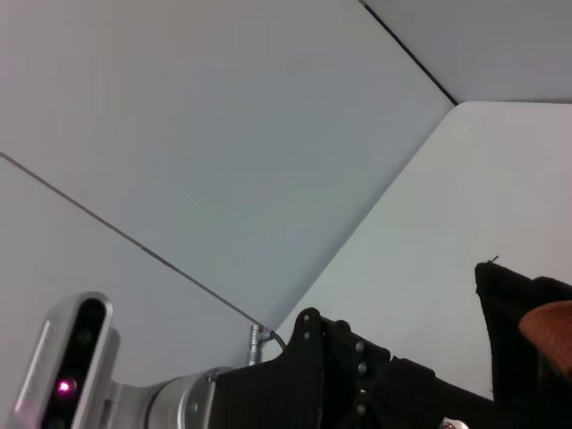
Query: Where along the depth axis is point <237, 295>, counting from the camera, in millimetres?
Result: 699 millimetres or so.
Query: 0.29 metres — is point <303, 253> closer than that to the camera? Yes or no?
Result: no
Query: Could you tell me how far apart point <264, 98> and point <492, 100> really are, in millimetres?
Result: 293 millimetres
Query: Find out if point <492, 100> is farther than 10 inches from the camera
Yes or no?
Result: yes
